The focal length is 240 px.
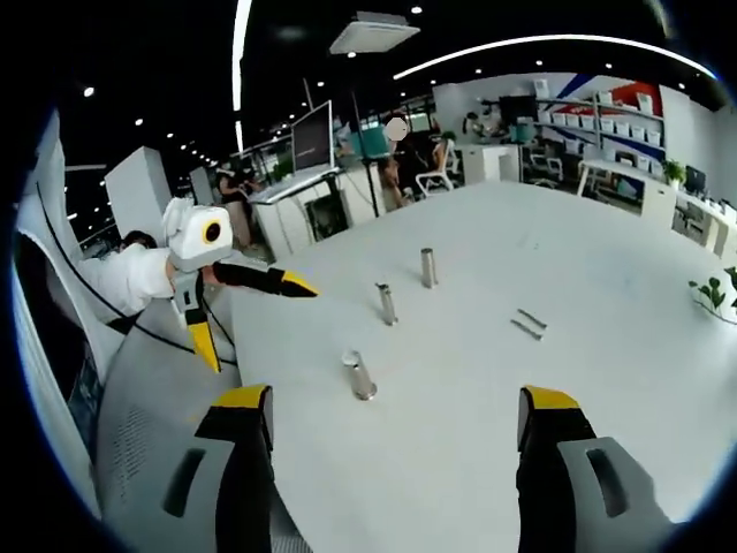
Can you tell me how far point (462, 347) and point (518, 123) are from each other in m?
4.744

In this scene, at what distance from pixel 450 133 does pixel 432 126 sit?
17.35 inches

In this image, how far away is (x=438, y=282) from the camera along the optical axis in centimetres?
41.0

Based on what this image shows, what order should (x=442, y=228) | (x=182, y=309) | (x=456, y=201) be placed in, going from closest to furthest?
(x=182, y=309), (x=442, y=228), (x=456, y=201)

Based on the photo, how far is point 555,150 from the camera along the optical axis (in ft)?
10.433

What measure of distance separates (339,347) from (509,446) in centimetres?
24.8

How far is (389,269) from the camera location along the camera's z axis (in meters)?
0.481

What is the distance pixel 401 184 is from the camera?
238.9 cm

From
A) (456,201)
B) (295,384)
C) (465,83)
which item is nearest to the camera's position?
(295,384)

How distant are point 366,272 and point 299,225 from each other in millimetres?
1928

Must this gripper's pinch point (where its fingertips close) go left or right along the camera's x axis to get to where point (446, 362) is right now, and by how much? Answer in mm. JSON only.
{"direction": "right", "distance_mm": 70}

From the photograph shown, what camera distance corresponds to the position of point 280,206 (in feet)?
6.643

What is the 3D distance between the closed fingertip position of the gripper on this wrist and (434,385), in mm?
145

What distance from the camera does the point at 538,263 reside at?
0.400m

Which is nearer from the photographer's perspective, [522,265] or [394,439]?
[394,439]

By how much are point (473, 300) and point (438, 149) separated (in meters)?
2.370

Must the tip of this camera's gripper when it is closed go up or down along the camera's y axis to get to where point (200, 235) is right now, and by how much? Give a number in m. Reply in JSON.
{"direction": "up", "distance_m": 0.111}

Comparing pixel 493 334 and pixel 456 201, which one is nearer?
pixel 493 334

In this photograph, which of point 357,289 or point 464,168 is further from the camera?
point 464,168

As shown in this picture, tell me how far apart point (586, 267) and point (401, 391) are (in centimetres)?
41.9

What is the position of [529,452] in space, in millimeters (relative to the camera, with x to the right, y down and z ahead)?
(56, 65, 64)

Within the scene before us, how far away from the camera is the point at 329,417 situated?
0.235 meters

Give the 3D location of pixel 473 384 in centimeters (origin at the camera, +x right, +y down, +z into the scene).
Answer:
(9.9, 11.3, 23.9)

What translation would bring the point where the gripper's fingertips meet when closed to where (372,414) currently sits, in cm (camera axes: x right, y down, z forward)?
(-1.6, 7.9, 10.7)

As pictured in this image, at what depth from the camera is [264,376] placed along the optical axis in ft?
0.975

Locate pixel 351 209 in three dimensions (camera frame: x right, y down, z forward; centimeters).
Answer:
(-31.4, -71.8, 232.8)

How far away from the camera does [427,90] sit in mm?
3979
